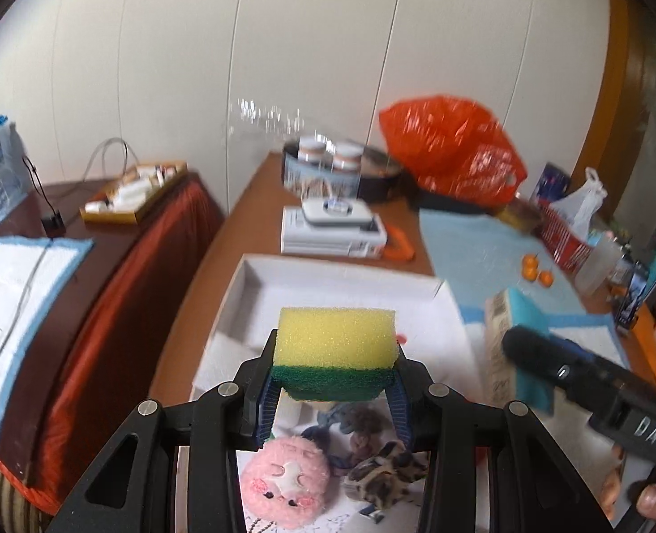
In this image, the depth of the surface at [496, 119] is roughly 0.44 m.
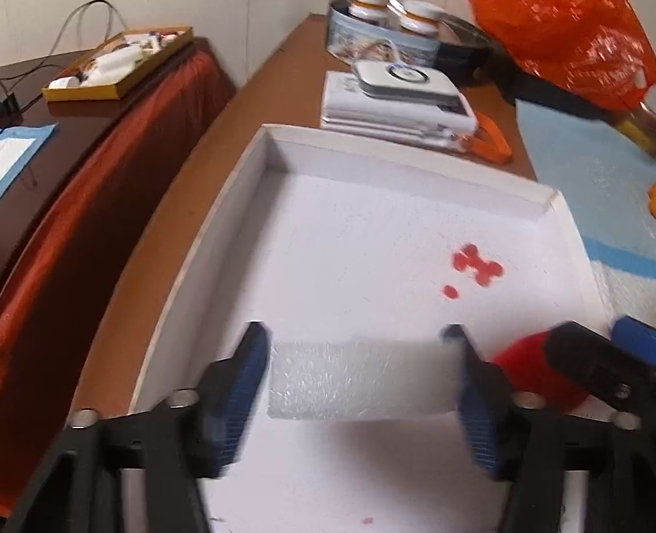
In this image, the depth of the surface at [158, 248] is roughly 0.22 m.
